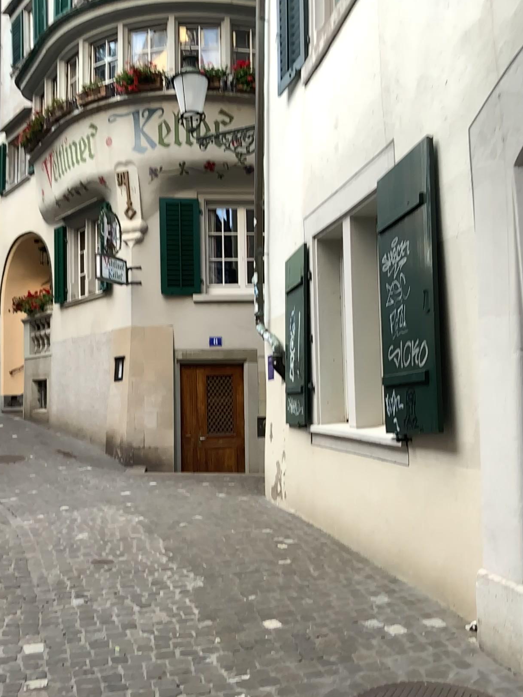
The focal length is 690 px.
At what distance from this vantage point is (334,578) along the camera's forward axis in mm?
4413

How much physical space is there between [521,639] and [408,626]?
0.75 m

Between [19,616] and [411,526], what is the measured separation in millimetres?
2356

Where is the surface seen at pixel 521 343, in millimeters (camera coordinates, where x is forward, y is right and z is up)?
(3035, 1139, 22)

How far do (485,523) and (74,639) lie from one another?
83.3 inches

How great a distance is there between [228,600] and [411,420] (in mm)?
1516

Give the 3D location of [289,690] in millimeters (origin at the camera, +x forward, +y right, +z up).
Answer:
(2919, 120, -1462)

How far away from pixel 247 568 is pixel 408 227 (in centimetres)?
247

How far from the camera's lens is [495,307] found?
3204 millimetres

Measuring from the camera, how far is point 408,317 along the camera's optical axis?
4147 millimetres

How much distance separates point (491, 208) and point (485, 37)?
0.82 m

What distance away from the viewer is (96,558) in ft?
15.8

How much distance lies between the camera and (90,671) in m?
3.08

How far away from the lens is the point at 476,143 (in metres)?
3.40

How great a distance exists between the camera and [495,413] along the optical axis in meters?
3.19

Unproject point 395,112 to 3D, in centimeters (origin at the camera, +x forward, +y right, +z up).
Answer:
(435, 84, 149)

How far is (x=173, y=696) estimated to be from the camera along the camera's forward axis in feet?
9.35

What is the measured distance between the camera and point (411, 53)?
4.11 metres
